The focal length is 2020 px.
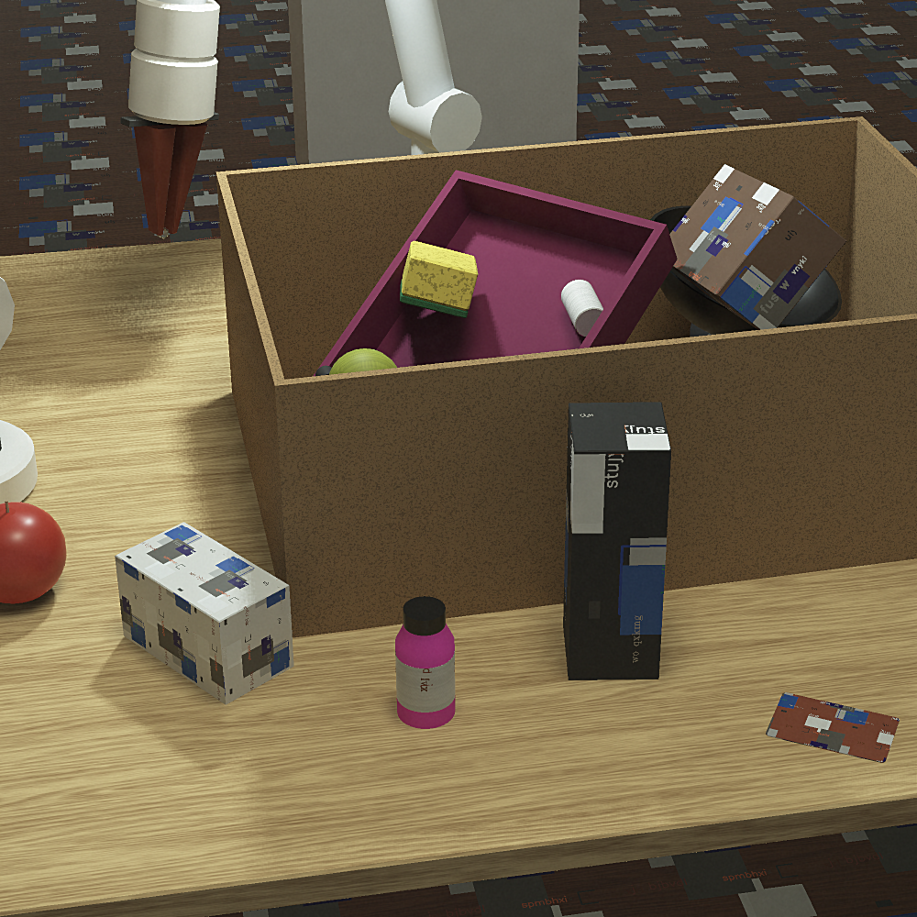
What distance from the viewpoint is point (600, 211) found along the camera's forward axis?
168.2 centimetres

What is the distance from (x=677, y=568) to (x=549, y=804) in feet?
0.92

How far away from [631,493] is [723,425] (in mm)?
149

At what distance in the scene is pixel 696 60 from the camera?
495.5 centimetres

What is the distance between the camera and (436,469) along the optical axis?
4.920ft

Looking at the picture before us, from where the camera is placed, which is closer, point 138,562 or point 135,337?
point 138,562

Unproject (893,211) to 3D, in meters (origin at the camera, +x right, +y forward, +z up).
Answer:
(0.389, 1.811, 0.221)

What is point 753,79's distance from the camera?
15.869 ft

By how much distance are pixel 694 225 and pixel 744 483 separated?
268 millimetres

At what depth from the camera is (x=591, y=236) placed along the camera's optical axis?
5.626 ft

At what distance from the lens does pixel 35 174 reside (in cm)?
436.1

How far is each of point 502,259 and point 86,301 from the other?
52.0 centimetres

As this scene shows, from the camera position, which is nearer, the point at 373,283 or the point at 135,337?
the point at 373,283

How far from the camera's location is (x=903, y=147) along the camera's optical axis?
446.4cm

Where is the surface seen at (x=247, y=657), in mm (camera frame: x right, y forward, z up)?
(-154, 1474, -145)

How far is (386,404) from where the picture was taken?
146.3 centimetres

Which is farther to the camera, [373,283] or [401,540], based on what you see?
[373,283]

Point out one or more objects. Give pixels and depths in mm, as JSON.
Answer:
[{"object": "box", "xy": [752, 248], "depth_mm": 1584}, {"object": "cylinder", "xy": [581, 305], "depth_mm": 1636}]
